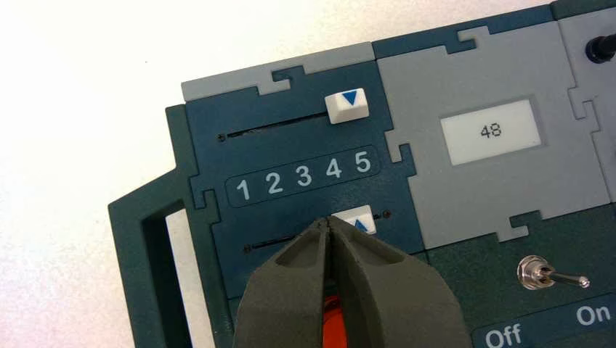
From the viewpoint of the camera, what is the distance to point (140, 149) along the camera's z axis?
0.790 feet

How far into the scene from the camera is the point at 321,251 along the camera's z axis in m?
0.099

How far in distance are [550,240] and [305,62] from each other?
0.500 feet

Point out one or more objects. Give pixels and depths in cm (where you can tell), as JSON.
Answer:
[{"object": "top slider", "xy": [348, 106], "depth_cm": 14.4}, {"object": "bottom slider", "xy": [354, 220]}]

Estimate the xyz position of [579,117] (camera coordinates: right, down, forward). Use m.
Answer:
(0.141, -0.031, 0.161)

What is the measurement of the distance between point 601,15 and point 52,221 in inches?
14.66

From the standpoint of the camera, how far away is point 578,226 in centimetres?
15.7

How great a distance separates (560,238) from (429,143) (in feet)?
0.266

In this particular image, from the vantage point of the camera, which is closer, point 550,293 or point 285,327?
point 285,327

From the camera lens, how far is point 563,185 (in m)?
0.159

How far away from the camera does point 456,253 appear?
0.507 feet

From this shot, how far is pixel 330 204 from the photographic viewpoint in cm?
15.4

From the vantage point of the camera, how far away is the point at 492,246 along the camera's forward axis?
0.155 metres

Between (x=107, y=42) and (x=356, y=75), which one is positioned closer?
(x=356, y=75)

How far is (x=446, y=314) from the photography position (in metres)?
0.070

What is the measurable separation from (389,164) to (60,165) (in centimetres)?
24.3

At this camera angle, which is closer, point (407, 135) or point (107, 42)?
point (407, 135)

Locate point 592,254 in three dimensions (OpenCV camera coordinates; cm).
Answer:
(14.3, 3.9, 15.6)
